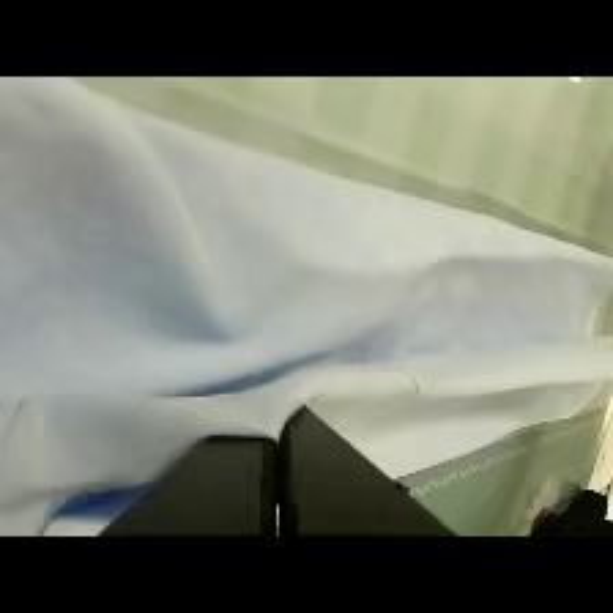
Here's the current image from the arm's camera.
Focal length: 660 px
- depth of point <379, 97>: 30.6 cm
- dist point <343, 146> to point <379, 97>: 3.2 cm
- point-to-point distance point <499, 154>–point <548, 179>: 8.5 cm
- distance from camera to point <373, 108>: 30.5 cm
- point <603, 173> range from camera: 54.2 cm
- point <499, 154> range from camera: 40.6 cm
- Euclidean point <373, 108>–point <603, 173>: 32.5 cm
